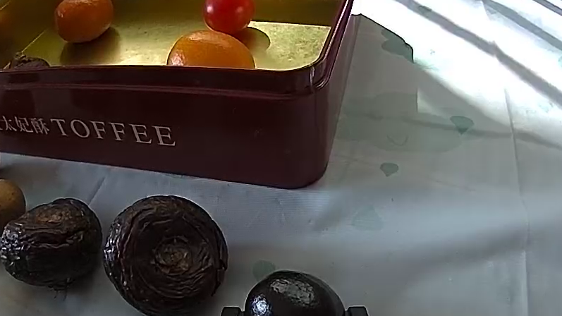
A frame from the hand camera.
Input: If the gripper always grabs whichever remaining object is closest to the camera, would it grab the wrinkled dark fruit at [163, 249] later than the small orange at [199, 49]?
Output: no
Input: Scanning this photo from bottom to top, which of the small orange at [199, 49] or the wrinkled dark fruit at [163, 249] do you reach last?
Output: the small orange
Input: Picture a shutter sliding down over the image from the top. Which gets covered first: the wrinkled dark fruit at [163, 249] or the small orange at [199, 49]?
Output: the small orange
